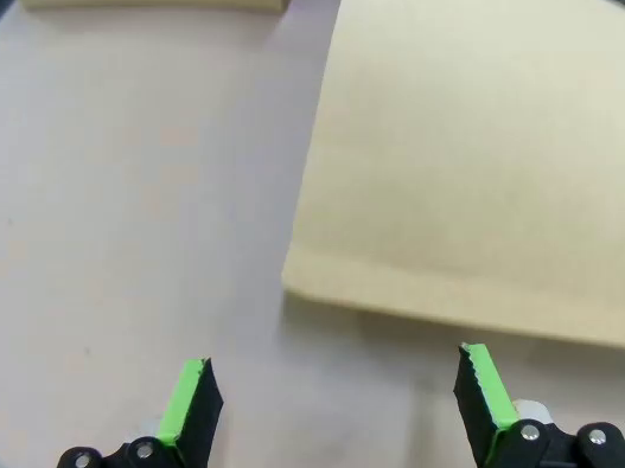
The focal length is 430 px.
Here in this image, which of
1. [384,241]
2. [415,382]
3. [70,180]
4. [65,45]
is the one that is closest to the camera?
[384,241]

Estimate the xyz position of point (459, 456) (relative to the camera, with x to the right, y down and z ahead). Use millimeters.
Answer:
(68, 104, 175)

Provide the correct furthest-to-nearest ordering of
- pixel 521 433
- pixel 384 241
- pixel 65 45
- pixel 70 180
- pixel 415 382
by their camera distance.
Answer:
pixel 65 45
pixel 70 180
pixel 415 382
pixel 384 241
pixel 521 433

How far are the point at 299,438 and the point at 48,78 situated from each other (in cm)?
27.9

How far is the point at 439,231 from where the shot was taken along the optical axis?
0.159 m

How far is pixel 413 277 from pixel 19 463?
0.216 metres

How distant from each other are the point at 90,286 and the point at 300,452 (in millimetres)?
131

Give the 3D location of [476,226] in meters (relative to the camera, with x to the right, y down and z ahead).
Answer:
(0.063, -0.003, 0.158)

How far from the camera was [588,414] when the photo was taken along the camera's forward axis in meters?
0.179

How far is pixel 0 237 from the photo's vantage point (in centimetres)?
20.7

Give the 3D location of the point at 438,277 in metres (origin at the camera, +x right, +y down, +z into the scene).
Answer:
(0.047, 0.016, 0.156)

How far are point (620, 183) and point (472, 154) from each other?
0.076 meters

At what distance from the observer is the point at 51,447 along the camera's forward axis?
16.7cm

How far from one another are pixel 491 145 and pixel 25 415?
25.6cm

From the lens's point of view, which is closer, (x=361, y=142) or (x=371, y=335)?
(x=361, y=142)

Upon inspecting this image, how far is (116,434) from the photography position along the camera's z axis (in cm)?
17.3

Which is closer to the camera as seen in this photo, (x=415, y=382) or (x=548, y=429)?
(x=548, y=429)

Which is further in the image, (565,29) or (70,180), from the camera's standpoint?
(70,180)

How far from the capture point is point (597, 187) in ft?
0.521

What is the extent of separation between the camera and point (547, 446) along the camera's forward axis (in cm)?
8.0

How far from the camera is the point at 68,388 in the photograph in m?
0.180

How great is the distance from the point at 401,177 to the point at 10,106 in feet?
0.883

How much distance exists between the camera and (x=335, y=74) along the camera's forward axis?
0.169 metres
